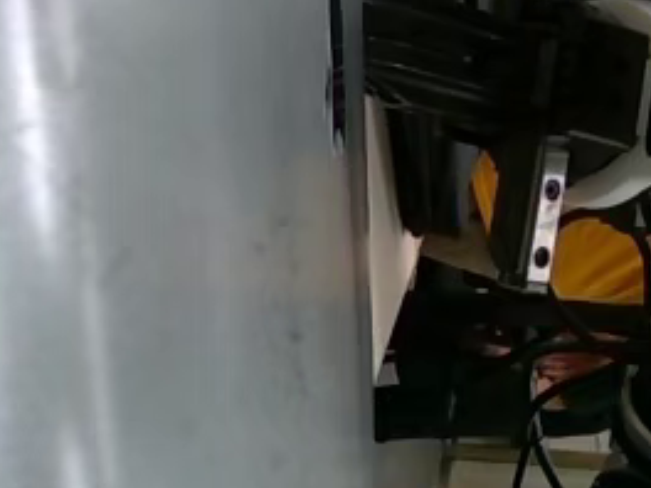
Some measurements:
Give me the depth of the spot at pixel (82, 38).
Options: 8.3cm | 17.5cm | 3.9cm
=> 8.3cm
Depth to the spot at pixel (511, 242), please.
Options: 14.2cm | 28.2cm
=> 28.2cm
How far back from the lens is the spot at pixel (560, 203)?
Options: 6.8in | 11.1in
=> 11.1in
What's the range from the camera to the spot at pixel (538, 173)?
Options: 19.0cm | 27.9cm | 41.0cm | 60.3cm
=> 27.9cm
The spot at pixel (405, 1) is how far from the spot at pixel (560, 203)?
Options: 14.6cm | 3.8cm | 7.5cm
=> 7.5cm
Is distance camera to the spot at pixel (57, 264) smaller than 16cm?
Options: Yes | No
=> Yes
